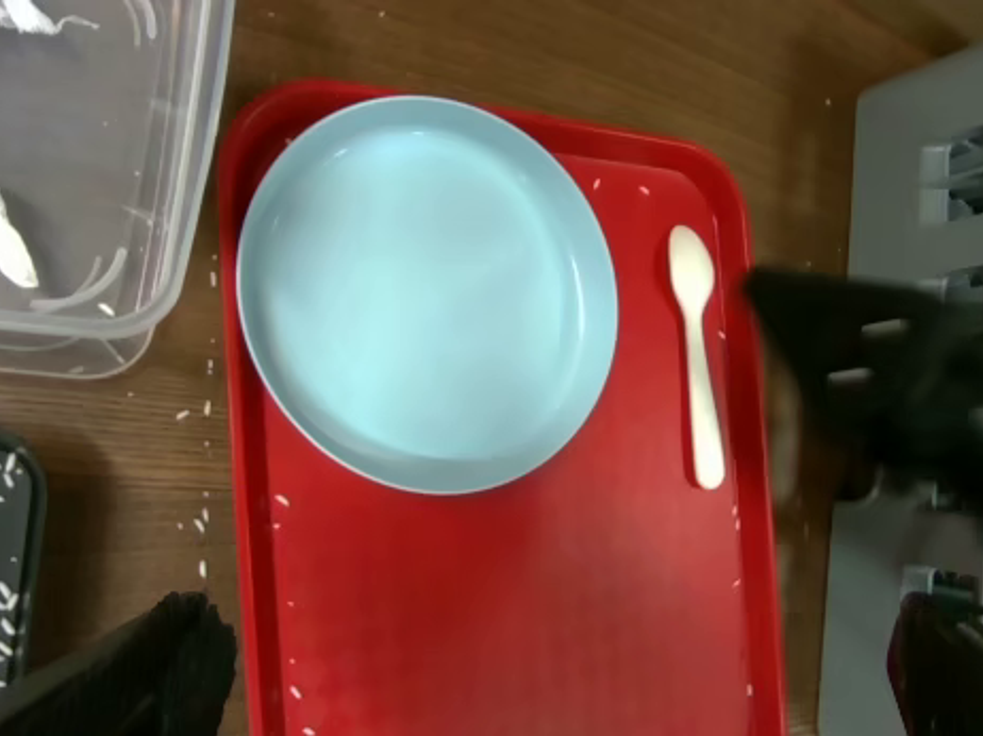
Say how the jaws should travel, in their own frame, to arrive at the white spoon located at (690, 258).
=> Right by 7.8 centimeters, then down by 4.1 centimeters, then forward by 33.3 centimeters
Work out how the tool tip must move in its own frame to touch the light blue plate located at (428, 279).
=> Left by 6.2 centimeters, then down by 2.8 centimeters, then forward by 24.9 centimeters
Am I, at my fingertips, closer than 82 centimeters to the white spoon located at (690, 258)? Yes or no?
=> Yes
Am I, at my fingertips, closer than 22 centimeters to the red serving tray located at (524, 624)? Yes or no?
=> No
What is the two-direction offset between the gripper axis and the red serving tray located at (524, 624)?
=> Left by 1.7 centimeters, then down by 19.1 centimeters
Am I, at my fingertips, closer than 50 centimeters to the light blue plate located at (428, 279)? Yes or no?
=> Yes
